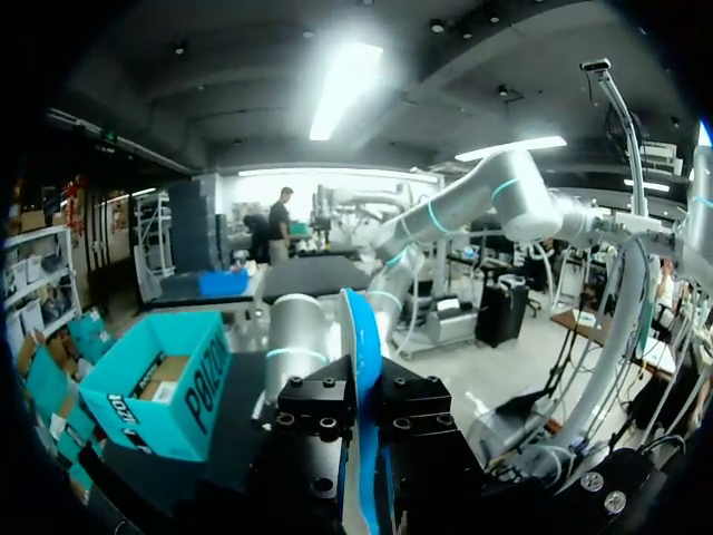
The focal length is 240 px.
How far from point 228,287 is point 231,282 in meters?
0.034

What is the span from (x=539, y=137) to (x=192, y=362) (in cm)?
424.0

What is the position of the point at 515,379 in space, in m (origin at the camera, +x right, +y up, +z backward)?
(1.185, -0.822, -1.419)

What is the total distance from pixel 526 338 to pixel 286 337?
100.64 inches

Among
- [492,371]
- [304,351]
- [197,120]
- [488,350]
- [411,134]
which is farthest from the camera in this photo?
[411,134]

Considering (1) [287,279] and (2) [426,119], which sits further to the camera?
(2) [426,119]

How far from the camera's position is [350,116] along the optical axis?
3.029 metres

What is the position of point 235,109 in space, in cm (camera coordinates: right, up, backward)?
(-187.6, 241.7, -246.1)

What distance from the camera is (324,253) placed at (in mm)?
2883

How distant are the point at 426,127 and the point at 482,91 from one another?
1399mm

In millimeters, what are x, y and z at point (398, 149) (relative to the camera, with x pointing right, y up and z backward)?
(773, 2714, -4623)

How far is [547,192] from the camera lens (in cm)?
33.1

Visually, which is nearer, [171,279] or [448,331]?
[171,279]

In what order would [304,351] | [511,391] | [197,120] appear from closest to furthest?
[304,351] → [511,391] → [197,120]

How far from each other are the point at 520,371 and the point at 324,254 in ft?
8.072

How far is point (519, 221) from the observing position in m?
0.343

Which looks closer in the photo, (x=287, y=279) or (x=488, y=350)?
(x=287, y=279)

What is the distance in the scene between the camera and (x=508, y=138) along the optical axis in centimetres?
305.7

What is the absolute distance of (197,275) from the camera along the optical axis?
4.666 ft

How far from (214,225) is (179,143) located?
9.145 ft

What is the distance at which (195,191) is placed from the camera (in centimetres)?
139.9

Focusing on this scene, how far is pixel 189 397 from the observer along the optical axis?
307 mm

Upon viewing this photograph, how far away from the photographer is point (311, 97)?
2.427 metres
